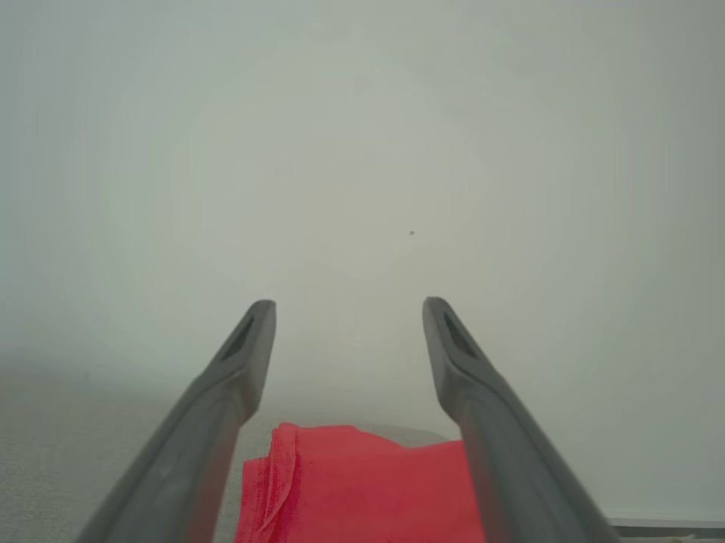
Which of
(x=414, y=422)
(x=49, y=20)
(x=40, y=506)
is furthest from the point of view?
(x=414, y=422)

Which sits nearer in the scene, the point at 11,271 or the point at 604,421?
the point at 11,271

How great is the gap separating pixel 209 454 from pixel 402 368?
49.6 centimetres

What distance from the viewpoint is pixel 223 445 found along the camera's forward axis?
70mm

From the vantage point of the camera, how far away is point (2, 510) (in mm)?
234

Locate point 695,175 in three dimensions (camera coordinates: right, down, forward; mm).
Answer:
(432, -126, 480)

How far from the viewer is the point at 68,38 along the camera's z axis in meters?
0.408

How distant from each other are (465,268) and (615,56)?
0.969 ft

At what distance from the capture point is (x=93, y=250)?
471 millimetres

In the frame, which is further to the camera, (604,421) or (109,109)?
(604,421)

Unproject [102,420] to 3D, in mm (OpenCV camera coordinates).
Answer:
(-248, 142, 340)

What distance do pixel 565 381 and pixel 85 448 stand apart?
0.607 meters

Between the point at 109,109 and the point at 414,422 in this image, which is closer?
the point at 109,109

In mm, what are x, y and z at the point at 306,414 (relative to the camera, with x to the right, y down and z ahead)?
(-85, 218, 552)

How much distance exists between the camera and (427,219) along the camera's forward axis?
0.483 m

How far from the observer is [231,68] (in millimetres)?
425

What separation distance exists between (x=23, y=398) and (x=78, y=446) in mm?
95

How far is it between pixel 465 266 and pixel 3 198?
0.585 meters

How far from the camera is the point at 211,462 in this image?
0.211ft

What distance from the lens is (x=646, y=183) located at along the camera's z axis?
0.481 meters

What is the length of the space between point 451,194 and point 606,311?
29.1 cm

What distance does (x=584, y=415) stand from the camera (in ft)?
1.897

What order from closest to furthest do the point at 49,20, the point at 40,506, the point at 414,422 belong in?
the point at 40,506, the point at 49,20, the point at 414,422
